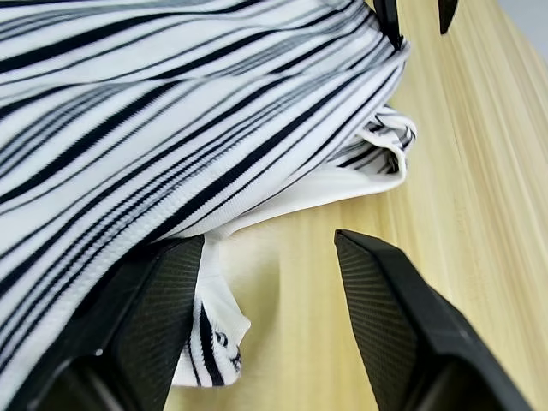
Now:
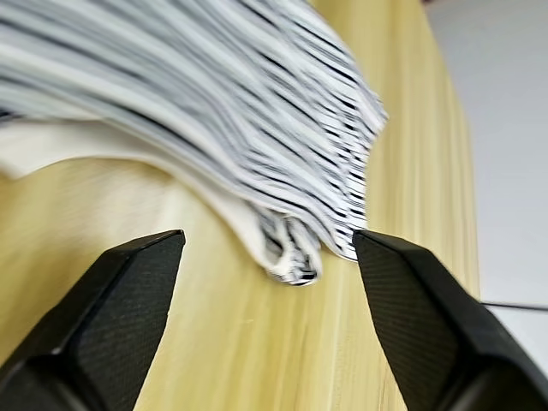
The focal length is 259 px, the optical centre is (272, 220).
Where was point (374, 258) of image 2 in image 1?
on the gripper
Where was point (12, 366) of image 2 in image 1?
on the gripper
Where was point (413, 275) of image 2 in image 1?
on the gripper
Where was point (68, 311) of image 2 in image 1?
on the gripper
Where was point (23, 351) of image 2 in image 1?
on the gripper
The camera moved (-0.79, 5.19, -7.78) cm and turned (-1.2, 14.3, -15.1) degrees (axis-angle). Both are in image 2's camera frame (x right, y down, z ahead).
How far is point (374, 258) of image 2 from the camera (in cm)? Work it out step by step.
In image 1: it moves with the camera, so can't triangulate
Estimated depth ≈ 8.3 cm
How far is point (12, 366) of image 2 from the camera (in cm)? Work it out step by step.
In image 1: it moves with the camera, so can't triangulate
Estimated depth ≈ 4.3 cm
